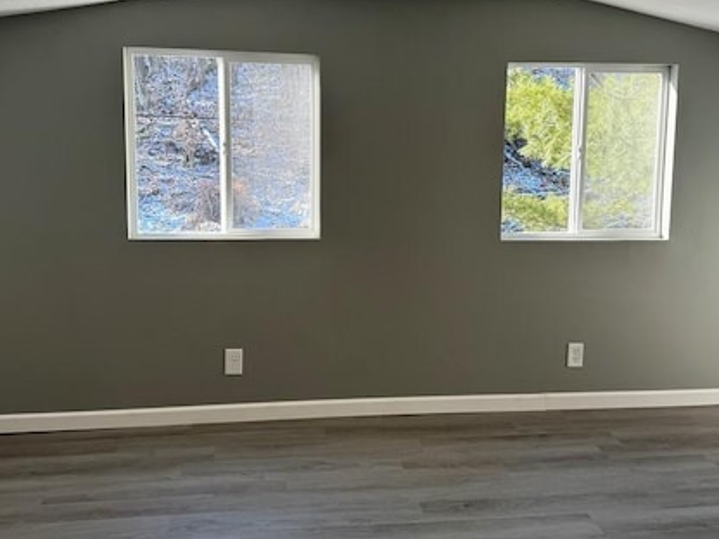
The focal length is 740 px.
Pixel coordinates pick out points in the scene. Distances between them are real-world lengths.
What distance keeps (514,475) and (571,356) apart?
97 cm

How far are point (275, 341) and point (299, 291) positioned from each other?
11.1 inches

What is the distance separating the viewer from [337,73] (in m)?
3.59

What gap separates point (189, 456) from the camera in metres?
3.38

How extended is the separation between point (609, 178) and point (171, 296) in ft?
7.73

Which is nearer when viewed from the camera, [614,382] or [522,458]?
[522,458]

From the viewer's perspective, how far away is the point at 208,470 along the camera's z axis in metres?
3.24

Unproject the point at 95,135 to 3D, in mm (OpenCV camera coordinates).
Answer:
(-1242, -634, 3491)

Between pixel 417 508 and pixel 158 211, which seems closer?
pixel 417 508

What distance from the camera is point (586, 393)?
3.99m

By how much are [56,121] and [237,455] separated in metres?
1.75

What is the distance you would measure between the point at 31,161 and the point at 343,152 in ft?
4.78

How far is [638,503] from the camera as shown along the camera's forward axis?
296 centimetres

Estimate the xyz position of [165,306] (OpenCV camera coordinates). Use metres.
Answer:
(-0.95, 0.18, 3.67)

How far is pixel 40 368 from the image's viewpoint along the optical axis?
3.63 m

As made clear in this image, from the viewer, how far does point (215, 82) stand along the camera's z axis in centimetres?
360

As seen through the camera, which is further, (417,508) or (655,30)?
(655,30)

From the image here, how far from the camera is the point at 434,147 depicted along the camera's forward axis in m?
3.69

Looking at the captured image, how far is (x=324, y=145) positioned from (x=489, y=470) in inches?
67.1

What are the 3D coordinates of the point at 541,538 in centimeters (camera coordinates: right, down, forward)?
(66, 97, 271)

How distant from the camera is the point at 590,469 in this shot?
327 centimetres
